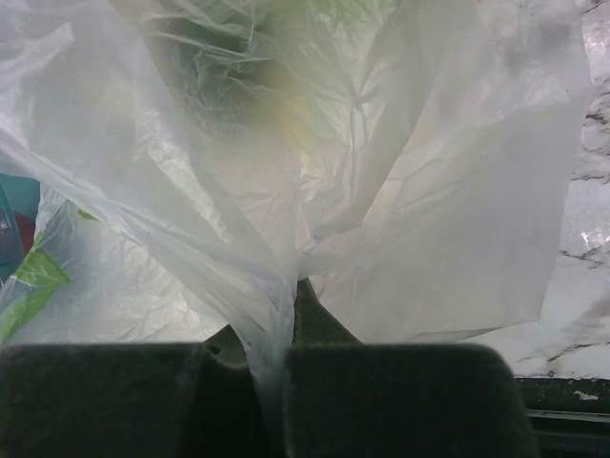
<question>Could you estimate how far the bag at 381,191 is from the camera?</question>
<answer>0.192 m</answer>
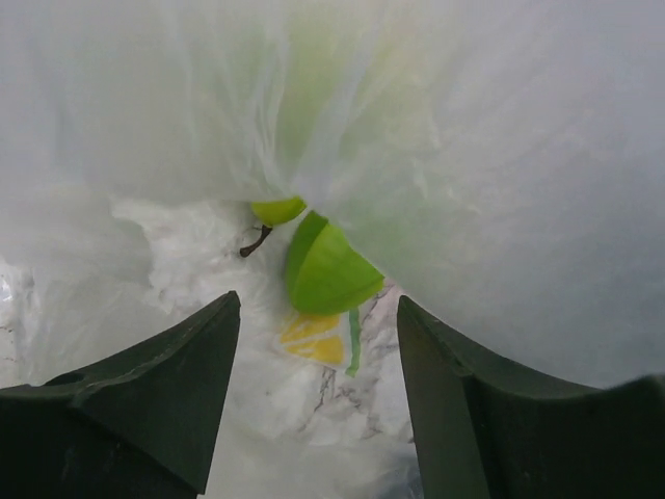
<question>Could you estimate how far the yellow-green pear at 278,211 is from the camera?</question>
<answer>0.203 m</answer>
